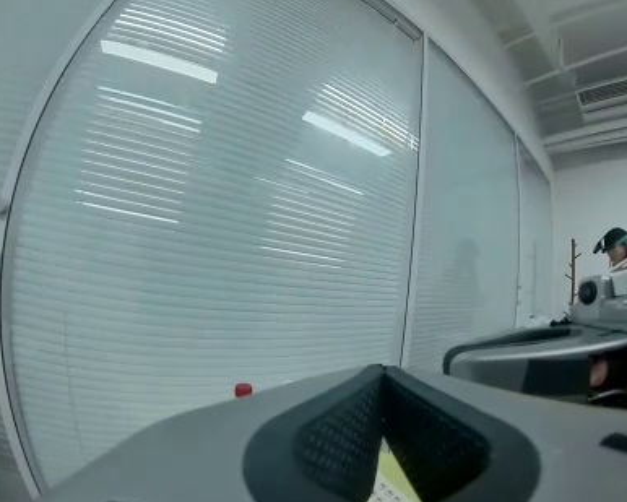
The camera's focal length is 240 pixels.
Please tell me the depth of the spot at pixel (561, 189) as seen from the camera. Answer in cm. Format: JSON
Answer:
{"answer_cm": 183.6}
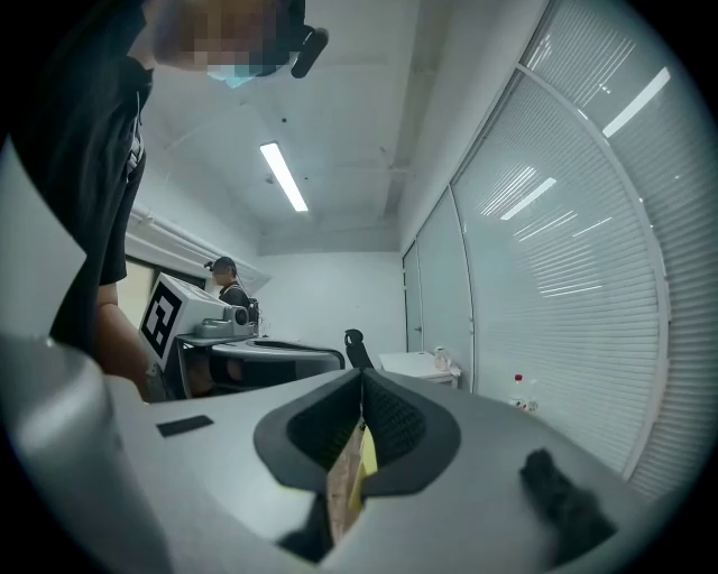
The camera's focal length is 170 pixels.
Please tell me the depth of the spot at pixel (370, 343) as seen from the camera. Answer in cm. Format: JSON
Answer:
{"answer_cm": 307.9}
